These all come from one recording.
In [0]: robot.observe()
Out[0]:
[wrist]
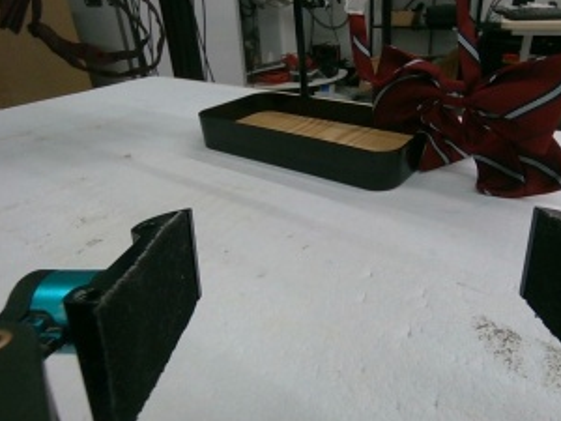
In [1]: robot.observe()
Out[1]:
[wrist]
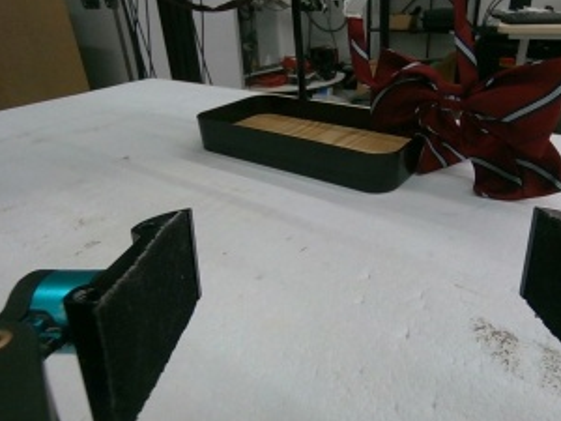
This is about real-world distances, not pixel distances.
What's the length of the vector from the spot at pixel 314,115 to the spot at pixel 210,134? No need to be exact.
11 centimetres.
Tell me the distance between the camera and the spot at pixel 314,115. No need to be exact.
40 centimetres.
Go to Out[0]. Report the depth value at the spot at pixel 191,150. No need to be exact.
38 centimetres.
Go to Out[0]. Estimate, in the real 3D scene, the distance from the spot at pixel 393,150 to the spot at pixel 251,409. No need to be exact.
19 centimetres.
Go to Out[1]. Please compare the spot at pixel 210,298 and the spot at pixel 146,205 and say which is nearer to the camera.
The spot at pixel 210,298.
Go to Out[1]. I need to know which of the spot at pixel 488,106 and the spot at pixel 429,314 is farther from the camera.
The spot at pixel 488,106.
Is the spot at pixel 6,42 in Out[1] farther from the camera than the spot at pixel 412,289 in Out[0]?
Yes.
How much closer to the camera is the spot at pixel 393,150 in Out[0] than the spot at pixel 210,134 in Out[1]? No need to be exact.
10 centimetres.
